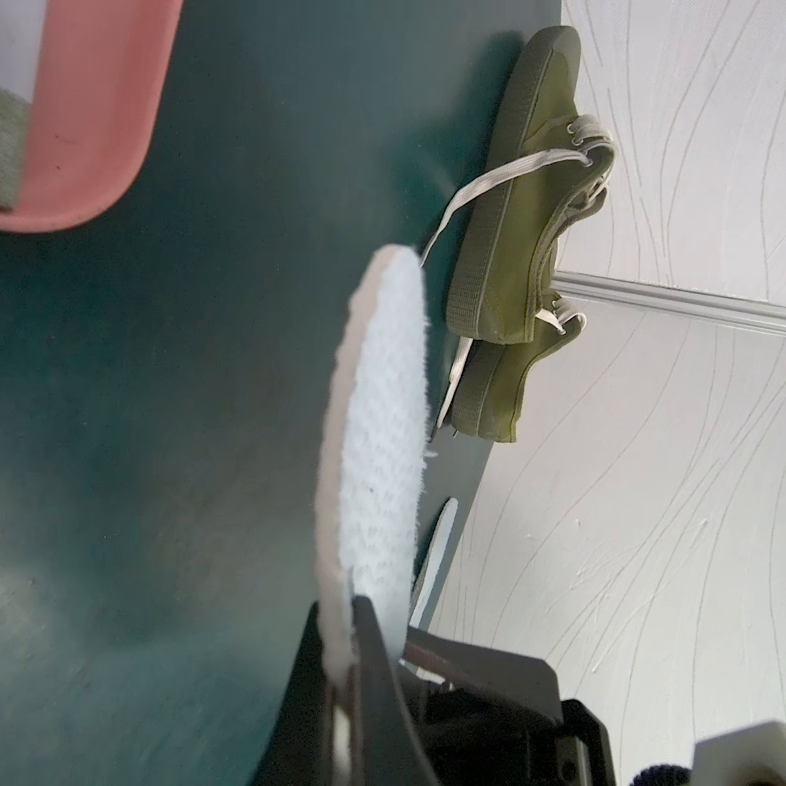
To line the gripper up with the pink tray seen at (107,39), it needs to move 2 inches left.
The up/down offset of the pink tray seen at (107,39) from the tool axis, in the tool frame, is 4 inches up.
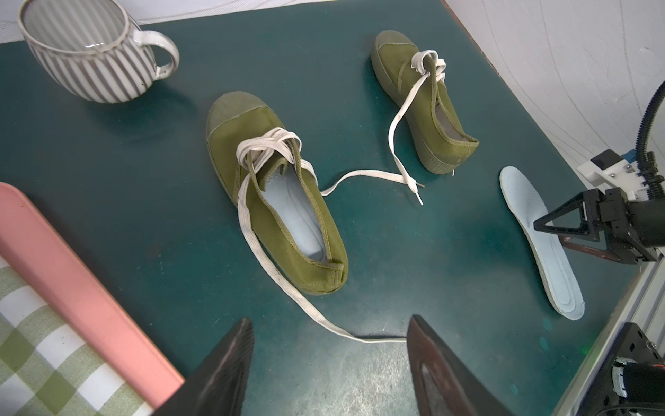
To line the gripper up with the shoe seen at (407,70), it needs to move 5 inches right.
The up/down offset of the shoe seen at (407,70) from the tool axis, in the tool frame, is 4 inches up.
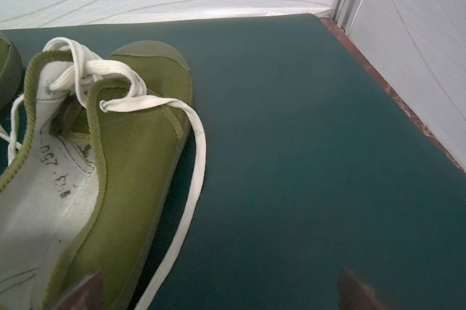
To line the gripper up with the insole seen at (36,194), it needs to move 5 inches left.
